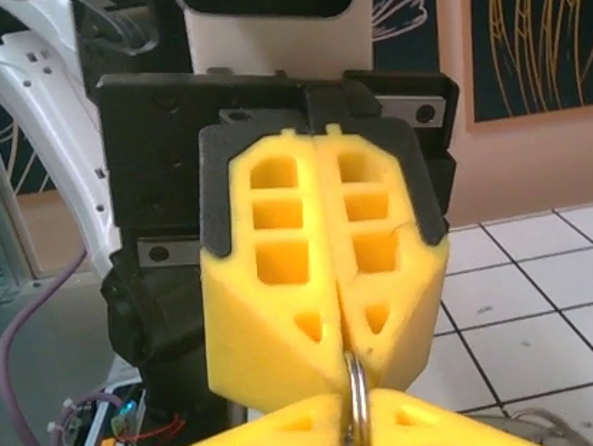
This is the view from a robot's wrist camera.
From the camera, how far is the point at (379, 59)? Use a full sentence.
The z-distance from the camera to the point at (379, 59) is 698 millimetres.
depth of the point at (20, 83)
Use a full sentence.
The distance from the camera to the point at (20, 83) comes out to 415 millimetres.
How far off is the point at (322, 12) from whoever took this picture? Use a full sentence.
Measured from the camera, the point at (322, 12) is 139 millimetres away.
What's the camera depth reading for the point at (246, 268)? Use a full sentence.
The point at (246, 268) is at a depth of 107 millimetres.
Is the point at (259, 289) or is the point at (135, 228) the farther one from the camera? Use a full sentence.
Measured from the camera, the farther of the point at (259, 289) and the point at (135, 228) is the point at (135, 228).
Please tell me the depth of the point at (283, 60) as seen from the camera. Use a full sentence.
Relative to the camera, the point at (283, 60) sits at a depth of 158 millimetres.
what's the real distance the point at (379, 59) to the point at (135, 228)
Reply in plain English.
Straight-line distance, the point at (379, 59) to the point at (135, 228): 594 millimetres.
